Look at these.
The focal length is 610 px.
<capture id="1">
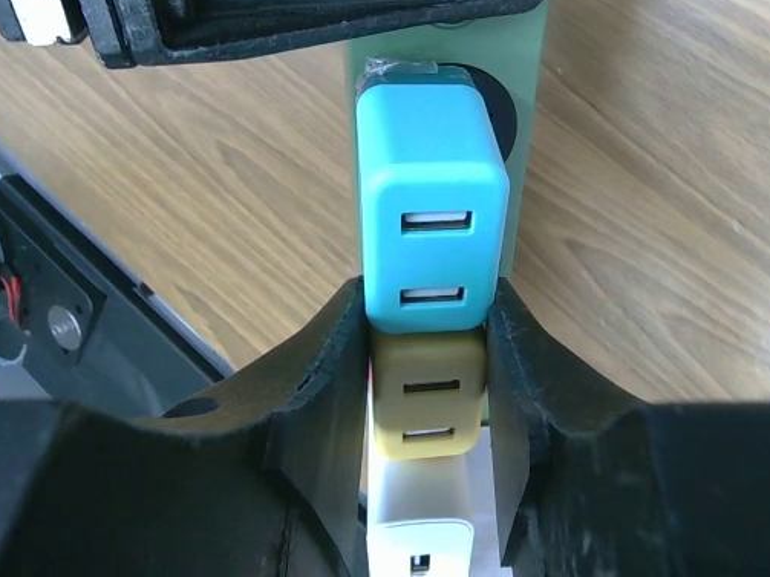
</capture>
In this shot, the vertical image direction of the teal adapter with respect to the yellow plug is up.
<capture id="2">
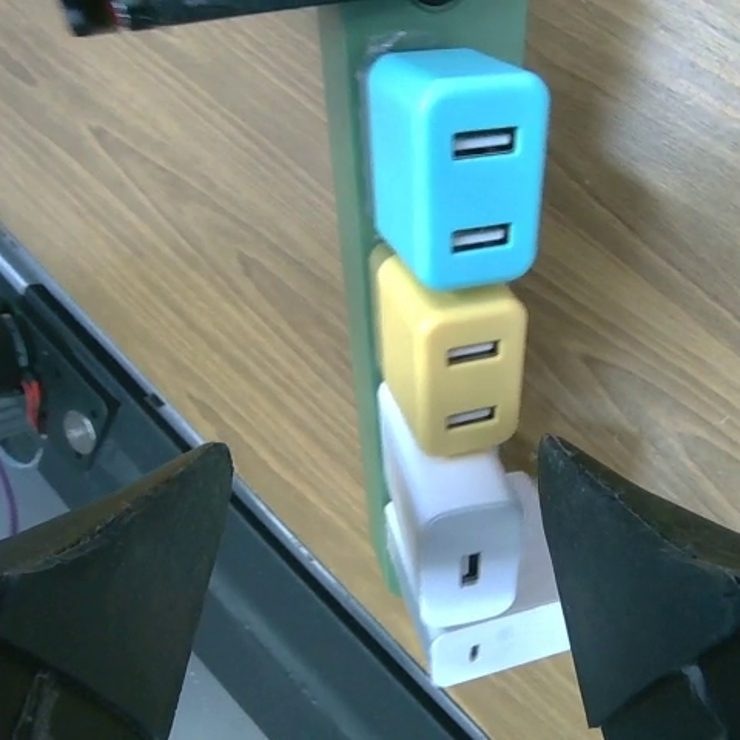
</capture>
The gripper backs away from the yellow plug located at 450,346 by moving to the left.
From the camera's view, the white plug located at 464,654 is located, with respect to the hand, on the right.
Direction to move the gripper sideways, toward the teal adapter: right.
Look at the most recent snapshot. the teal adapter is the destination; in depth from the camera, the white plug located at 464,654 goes closer
